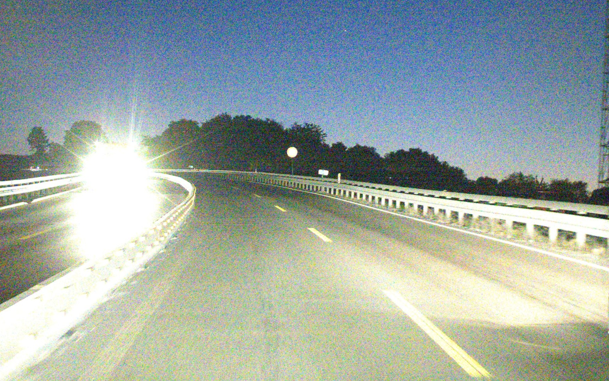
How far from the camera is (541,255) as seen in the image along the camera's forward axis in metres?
21.7

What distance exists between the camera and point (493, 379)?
888cm

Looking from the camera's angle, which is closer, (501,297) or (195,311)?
(195,311)

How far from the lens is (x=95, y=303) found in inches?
470

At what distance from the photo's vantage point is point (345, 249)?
22.6 m

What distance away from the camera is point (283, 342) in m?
10.5

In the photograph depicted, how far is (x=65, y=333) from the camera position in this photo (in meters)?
10.1

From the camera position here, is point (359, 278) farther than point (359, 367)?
Yes

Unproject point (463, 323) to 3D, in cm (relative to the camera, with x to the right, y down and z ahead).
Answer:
(159, 132, 1203)

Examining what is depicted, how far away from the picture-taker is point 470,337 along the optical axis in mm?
11000

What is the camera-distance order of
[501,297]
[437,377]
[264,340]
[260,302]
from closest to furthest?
[437,377], [264,340], [260,302], [501,297]

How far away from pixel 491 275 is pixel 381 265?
199 centimetres

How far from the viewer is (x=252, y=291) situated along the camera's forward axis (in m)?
14.7

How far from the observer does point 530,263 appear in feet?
65.1

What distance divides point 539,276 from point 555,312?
4382mm

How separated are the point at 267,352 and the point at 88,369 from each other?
1.52 m

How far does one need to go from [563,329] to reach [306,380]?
392cm

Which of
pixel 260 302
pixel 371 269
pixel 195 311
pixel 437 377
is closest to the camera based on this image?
pixel 437 377

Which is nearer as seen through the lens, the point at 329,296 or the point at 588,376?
the point at 588,376

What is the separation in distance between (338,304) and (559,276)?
5198 millimetres

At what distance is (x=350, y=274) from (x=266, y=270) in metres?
1.31

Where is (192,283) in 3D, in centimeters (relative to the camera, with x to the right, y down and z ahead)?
(-145, 120, 1562)

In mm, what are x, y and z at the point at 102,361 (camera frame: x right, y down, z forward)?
(-1583, 1326, 9412)
